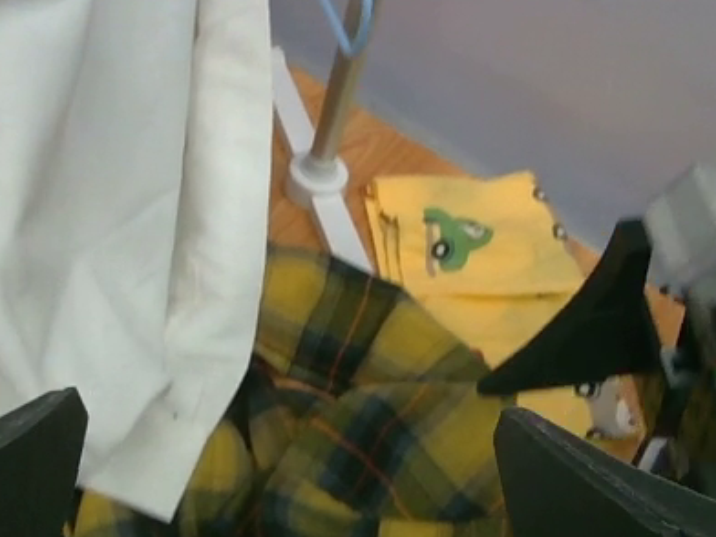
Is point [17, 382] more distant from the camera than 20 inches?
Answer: No
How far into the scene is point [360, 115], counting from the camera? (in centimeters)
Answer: 77.9 centimeters
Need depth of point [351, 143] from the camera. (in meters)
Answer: 0.750 meters
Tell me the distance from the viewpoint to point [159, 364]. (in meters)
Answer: 0.386 meters
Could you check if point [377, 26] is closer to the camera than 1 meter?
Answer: Yes
